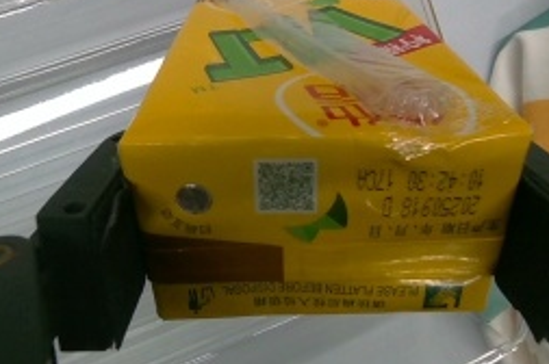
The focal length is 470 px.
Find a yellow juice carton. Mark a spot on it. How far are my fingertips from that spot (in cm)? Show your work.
Where the fingertips would meet: pixel (307, 157), depth ≈ 11.4 cm
Yellow juice carton: pixel (322, 206), depth ≈ 7.6 cm
Ahead = object depth - fingertip depth = 7.6 - 11.4 = -3.8 cm
Right of the fingertips ≈ -0.1 cm
Down from the fingertips ≈ 0.6 cm
Distance = √(ahead² + right² + down²) = √((-3.8)² + (-0.1)² + 0.6²) = 3.8 cm
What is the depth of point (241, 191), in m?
0.076
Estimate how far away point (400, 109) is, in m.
0.078
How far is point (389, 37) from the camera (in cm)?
10.7
